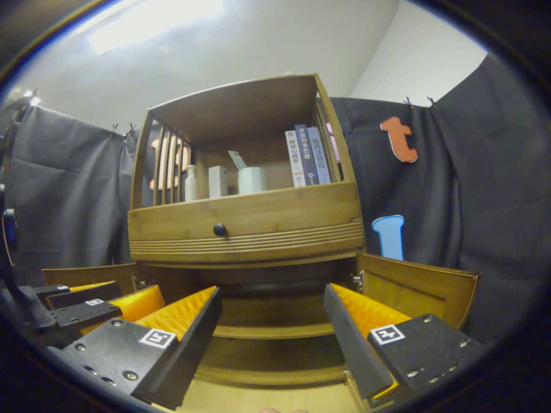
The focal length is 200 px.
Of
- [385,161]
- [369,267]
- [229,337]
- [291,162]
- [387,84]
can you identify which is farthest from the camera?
[387,84]

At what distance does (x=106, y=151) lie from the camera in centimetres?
70.5

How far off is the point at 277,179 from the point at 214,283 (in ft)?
1.801

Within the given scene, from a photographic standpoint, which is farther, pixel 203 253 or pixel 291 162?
pixel 291 162

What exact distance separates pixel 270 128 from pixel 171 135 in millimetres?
427

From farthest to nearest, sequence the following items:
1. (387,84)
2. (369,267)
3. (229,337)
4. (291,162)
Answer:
(387,84)
(291,162)
(229,337)
(369,267)

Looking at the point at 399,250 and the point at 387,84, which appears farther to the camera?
the point at 387,84

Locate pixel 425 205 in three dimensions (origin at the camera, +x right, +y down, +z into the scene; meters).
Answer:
(0.684, -0.004, 0.709)

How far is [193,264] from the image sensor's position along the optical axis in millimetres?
384

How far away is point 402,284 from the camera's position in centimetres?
21.7

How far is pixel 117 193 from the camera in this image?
2.281 feet

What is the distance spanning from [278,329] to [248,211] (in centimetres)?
38.0

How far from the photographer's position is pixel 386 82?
1425 mm

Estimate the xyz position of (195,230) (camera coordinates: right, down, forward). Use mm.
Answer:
(-165, 57, 377)

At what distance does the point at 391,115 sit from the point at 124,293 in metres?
1.357

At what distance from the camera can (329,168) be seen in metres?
0.581

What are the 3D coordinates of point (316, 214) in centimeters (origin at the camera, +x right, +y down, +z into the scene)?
(7.7, 1.7, 36.5)

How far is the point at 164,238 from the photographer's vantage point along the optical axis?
0.381 metres

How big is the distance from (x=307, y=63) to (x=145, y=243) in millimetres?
2615

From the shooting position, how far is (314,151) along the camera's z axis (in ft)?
1.960

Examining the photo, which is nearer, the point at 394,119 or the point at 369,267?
the point at 369,267

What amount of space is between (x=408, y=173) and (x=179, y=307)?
0.973 m

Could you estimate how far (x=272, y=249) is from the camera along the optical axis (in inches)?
14.16
